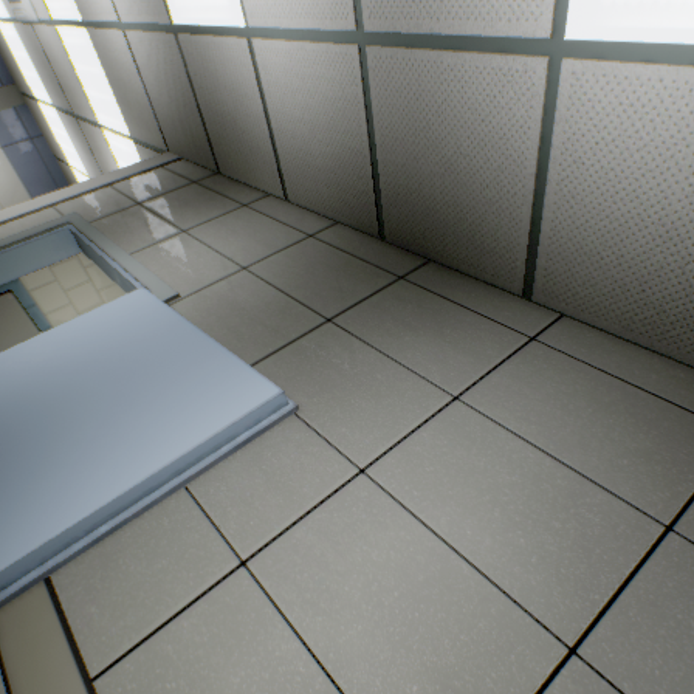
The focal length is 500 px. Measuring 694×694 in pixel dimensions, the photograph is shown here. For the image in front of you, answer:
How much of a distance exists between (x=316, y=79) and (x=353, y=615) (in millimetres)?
2596

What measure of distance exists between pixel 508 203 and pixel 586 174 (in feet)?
1.22

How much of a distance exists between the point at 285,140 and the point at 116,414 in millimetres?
2165

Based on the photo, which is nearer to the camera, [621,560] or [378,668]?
[378,668]

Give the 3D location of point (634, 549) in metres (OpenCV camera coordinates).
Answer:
(0.82, 0.58, 1.33)

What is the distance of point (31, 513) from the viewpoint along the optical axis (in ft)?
4.91

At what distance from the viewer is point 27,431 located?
186 cm

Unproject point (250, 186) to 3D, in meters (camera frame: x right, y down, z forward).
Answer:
(-0.74, -1.22, 4.03)

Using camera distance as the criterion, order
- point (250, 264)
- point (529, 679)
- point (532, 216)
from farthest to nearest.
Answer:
point (250, 264)
point (532, 216)
point (529, 679)

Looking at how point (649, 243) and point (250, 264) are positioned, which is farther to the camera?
point (250, 264)

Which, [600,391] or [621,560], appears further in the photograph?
[600,391]

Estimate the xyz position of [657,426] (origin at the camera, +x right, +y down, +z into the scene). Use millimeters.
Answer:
(1076, 281, 1650)

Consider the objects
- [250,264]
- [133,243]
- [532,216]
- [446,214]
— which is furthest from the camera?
[133,243]

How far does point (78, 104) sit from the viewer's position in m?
6.62

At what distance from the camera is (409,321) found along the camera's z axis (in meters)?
2.34

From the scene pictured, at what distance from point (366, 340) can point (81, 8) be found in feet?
15.4

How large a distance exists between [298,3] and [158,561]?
2603 mm

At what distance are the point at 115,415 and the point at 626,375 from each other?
193 centimetres

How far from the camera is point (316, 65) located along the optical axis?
2720mm

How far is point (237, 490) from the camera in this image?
171cm

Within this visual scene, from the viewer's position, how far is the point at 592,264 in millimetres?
1965

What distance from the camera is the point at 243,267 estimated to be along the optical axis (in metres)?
3.01

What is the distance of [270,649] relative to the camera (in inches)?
49.9
